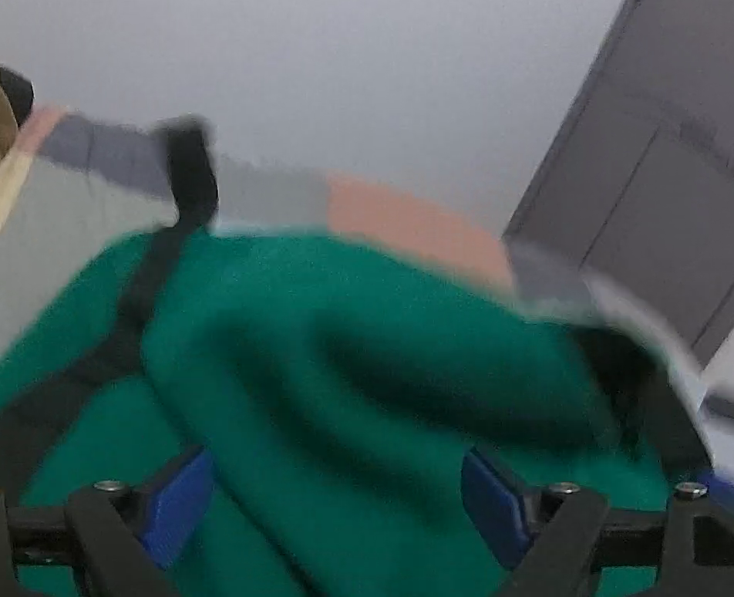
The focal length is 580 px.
The depth of the spot at pixel column 48, row 11 is 1.24 metres.
The depth of the spot at pixel column 119, row 159 is 0.56 metres.
The depth of the spot at pixel column 146, row 30 is 1.36 metres.
